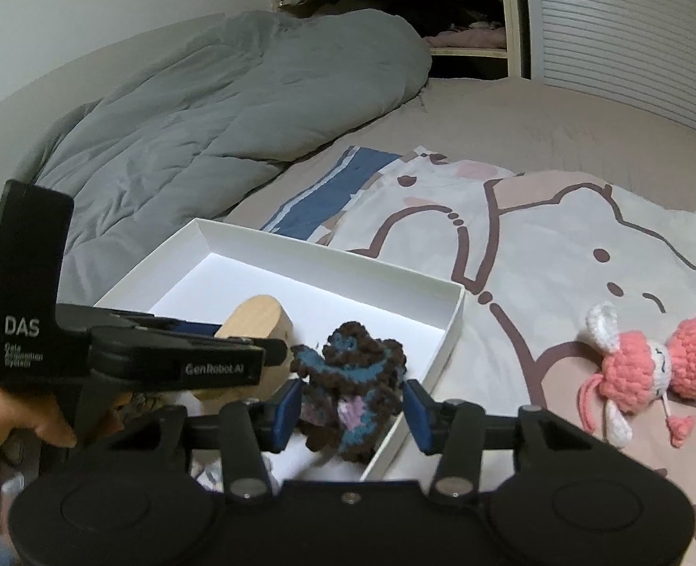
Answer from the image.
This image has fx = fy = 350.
straight-line distance the point at 496,374 to the point at 370,21 (cm):
93
the point at 371,299 camera range (cm):
29
excess range of the point at 328,14 relative to the point at 496,374 (cm):
72
